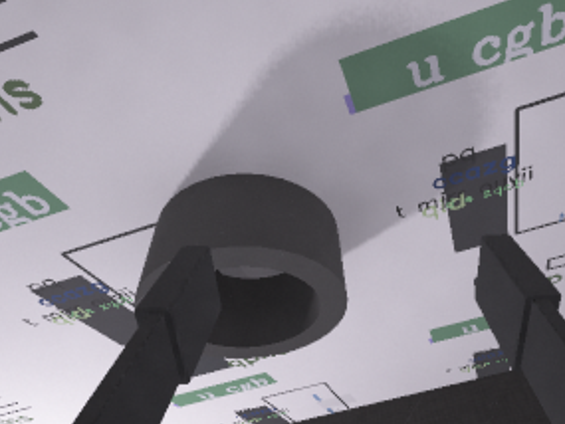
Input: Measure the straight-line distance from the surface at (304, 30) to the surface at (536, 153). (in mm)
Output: 140 millimeters
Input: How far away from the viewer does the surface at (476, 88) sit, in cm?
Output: 16.9 centimeters
